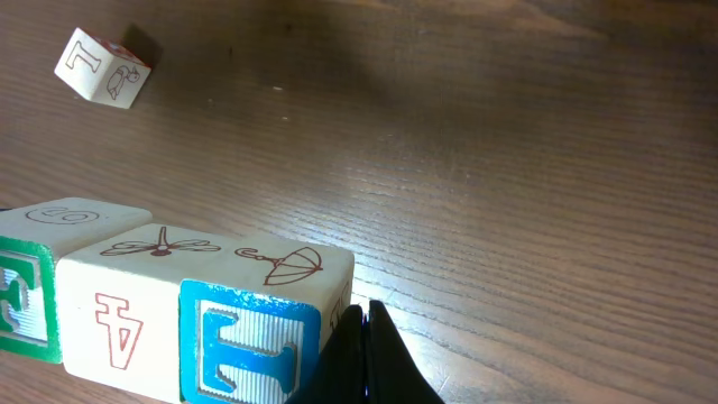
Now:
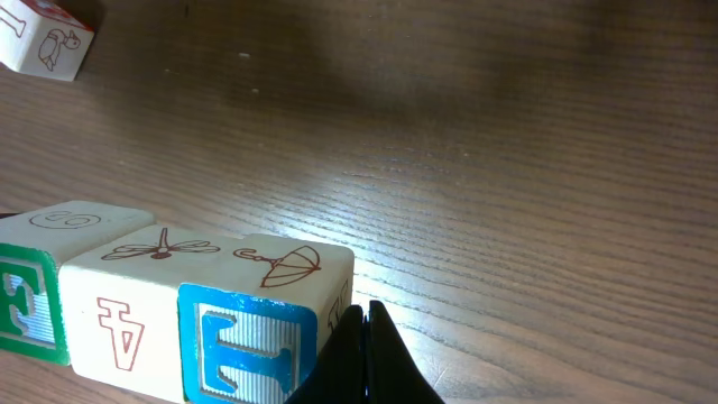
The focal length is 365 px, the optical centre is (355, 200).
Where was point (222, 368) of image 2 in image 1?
moved
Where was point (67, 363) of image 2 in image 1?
moved
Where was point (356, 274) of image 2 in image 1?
[368, 281]
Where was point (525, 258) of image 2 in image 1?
[522, 269]
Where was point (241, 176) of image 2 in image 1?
[270, 192]
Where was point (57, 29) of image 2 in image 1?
[124, 66]
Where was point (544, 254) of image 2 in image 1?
[539, 265]
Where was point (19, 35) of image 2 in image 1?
[94, 70]
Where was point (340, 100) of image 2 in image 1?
[359, 128]
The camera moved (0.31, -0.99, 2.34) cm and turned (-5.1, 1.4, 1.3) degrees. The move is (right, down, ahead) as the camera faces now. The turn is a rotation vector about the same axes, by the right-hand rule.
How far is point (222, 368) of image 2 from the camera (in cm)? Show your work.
In image 1: it moved, so can't triangulate
Depth ~ 7.5 cm
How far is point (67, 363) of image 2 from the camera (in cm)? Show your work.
In image 1: it moved, so can't triangulate
Depth ~ 8.5 cm
